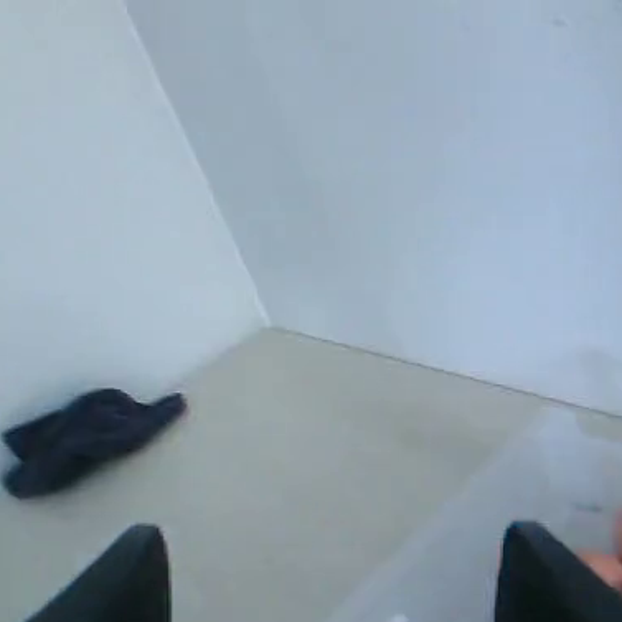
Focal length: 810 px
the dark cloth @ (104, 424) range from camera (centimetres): 86.3
